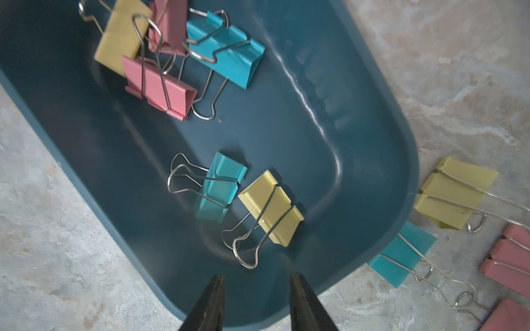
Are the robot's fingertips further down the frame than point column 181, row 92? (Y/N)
Y

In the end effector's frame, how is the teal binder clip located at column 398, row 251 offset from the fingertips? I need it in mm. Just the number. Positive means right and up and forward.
[122, -39, 55]

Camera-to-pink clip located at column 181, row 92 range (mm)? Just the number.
141

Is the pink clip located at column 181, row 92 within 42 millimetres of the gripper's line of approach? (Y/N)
N

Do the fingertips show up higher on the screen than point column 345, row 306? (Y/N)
Y

